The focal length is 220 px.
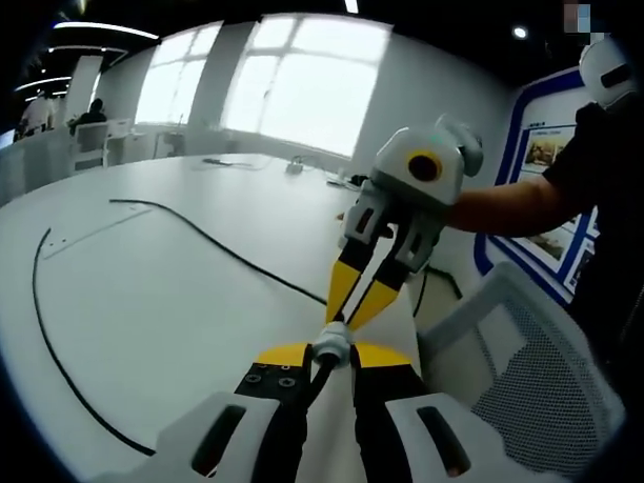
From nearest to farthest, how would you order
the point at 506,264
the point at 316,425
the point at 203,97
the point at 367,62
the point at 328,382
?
the point at 316,425 → the point at 328,382 → the point at 506,264 → the point at 367,62 → the point at 203,97

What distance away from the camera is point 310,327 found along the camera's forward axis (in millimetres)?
255

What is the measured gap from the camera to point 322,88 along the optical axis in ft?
6.734

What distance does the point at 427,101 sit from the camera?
177.5 centimetres

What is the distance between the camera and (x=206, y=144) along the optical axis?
2.463m

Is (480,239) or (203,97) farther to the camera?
(203,97)

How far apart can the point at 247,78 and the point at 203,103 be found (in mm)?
702

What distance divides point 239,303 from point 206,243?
0.509ft

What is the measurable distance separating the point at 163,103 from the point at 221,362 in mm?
4119

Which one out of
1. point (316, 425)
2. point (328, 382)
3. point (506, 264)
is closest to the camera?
point (316, 425)

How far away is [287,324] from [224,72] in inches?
126.53

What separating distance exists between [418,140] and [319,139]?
7.825 ft

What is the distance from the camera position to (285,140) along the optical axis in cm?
234.5

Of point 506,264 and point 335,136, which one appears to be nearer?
point 506,264

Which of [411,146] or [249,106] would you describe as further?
[249,106]

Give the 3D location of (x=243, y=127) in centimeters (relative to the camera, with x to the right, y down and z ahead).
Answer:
(-98.7, -141.5, 240.7)

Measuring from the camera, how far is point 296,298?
0.298 metres

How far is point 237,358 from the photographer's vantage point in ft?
0.611

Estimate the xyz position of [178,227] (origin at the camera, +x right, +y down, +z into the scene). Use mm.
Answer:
(-279, -27, 368)

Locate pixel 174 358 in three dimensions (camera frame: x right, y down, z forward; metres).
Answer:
(-0.142, 0.110, 0.157)

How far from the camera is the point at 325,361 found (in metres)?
0.111

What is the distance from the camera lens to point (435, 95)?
5.653 feet

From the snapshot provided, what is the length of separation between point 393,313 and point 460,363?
0.443ft
